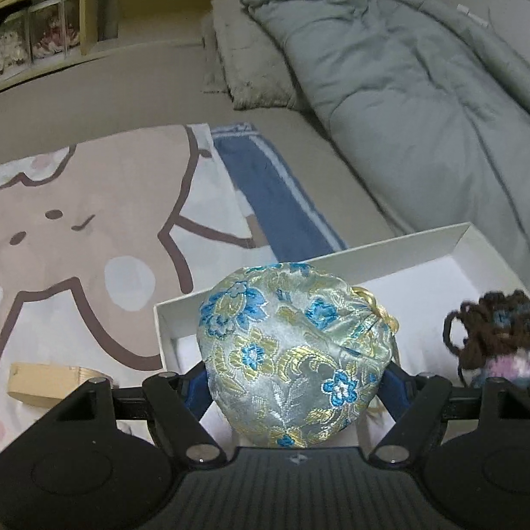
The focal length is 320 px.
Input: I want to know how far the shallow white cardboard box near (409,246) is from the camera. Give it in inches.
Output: Its depth is about 11.2 inches.
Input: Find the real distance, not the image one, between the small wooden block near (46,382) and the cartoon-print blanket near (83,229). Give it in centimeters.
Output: 17.7 centimeters or so.
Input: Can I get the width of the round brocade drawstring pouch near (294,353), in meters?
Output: That'd be about 0.081 meters.
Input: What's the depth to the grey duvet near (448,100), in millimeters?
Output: Roughly 393 millimeters.
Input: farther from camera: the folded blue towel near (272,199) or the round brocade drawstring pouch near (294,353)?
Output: The folded blue towel is farther.
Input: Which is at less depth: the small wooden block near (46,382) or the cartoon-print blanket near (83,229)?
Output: That would be the small wooden block.
